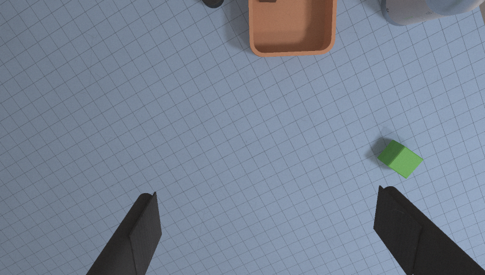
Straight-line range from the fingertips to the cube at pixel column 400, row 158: 35 cm.
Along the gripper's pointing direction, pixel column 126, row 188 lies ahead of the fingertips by 31 cm.
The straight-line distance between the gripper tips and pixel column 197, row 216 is 38 cm.
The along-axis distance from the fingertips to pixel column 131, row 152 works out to 31 cm.
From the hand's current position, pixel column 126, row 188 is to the left.
